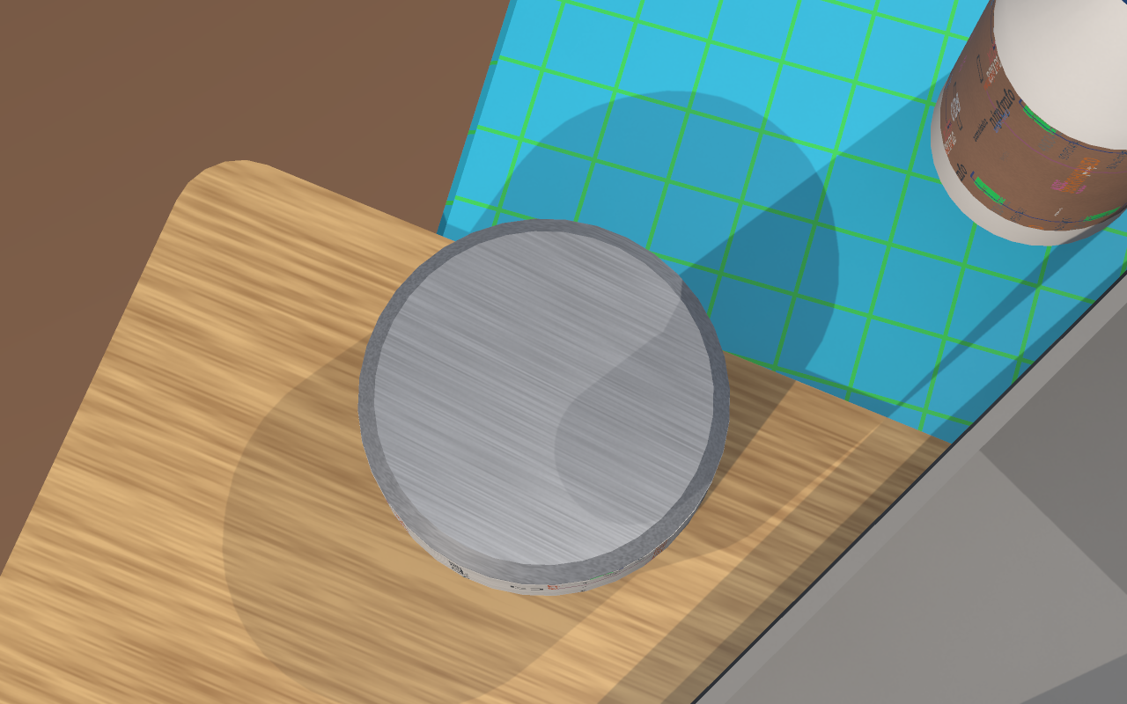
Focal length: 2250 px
**Question:** I'd like the distance from the camera to the can at 544,406. Answer in millimeters. Just the number.
**Answer:** 509

**Question:** From the camera's point of view, is the spot at pixel 706,572 or the spot at pixel 1064,33 farther away?
**Answer:** spot at pixel 706,572

**Question:** How far is it from the spot at pixel 70,357 over to the spot at pixel 976,433? Answer in millimeters. Just the number.
**Answer:** 971

**Question:** The spot at pixel 976,433 vs the spot at pixel 96,477: is the first one nearer the camera?
**Answer:** yes

**Question:** Is the spot at pixel 626,448 more remote from the camera than the spot at pixel 70,357?
**Answer:** no

**Question:** Could you work out the distance between the can at 544,406 and the spot at pixel 970,60? Answer in millimeters. Just the number.
**Answer:** 124

**Question:** Guess how far the spot at pixel 970,60 is from the lens. Answer in millimeters. Just the number.
**Answer:** 506

**Question:** Estimate the true distance between the spot at pixel 706,572 and the spot at pixel 96,477. Answer in millimeters. Just the number.
**Answer:** 148

